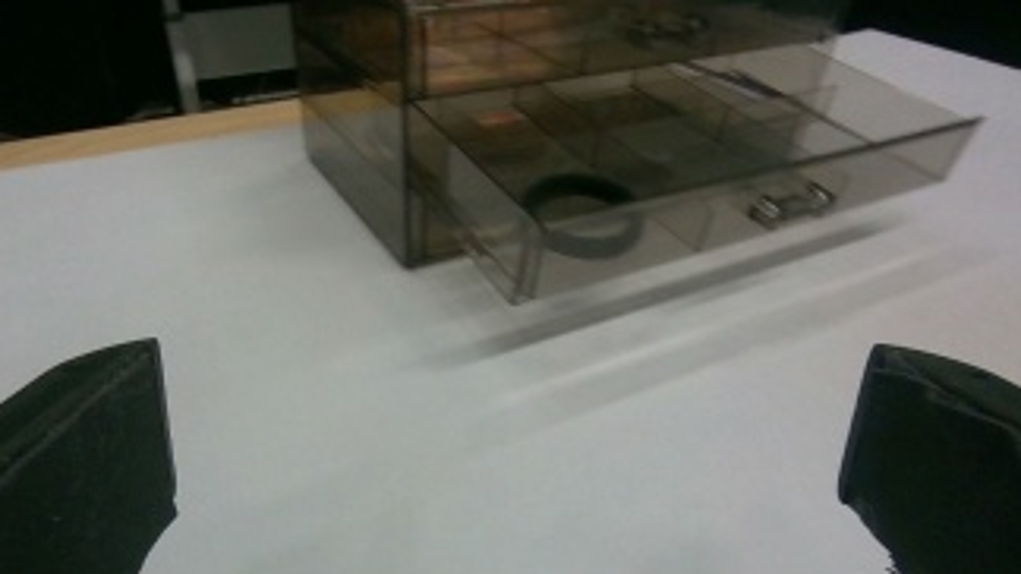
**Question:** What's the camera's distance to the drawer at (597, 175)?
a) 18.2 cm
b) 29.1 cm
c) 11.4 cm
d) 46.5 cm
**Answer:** b)

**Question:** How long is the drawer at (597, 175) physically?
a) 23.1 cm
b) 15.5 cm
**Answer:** a)

